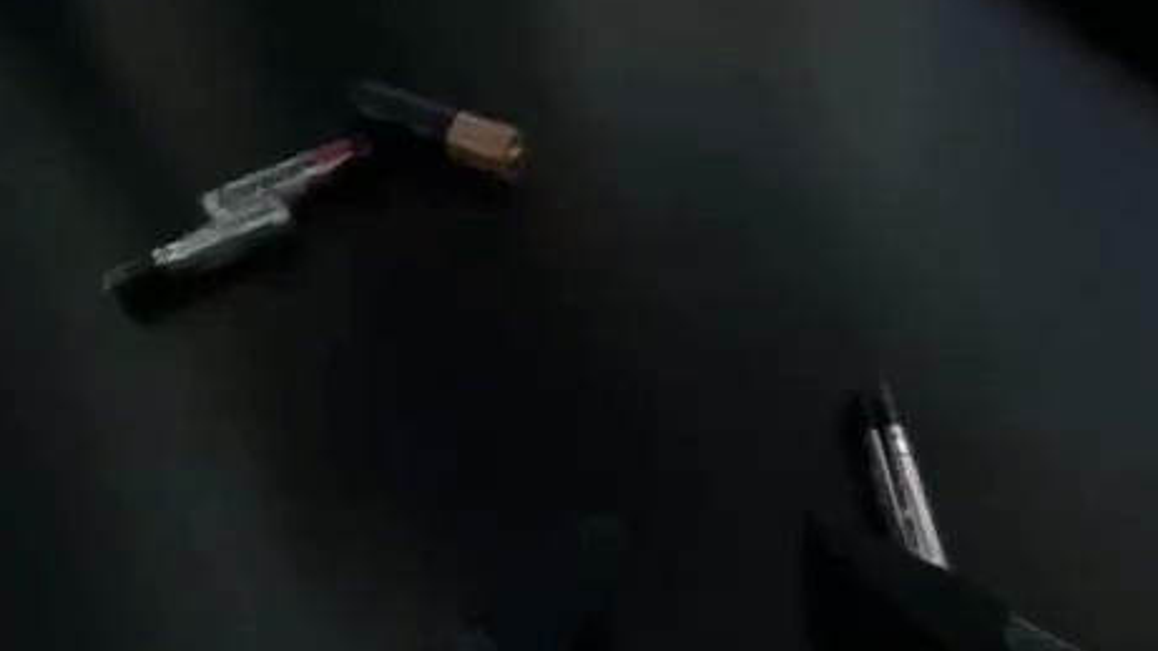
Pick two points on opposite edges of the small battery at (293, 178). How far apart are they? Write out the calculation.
Real size ≈ 4.3 cm
Edge pixels: (209, 213), (368, 148)
Size in the image = √((368 − 209)² + (213 − 148)²) = 172 px
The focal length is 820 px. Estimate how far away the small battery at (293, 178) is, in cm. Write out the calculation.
Distance = focal length × real size / size in the image = 820 × 4.3 / 172 = 20.5 cm
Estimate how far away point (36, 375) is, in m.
0.181
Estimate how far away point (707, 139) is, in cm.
23.2
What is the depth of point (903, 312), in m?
0.200
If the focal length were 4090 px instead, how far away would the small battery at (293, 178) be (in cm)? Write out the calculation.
Distance = focal length × real size / size in the image = 4090 × 4.3 / 172 = 102.2 cm
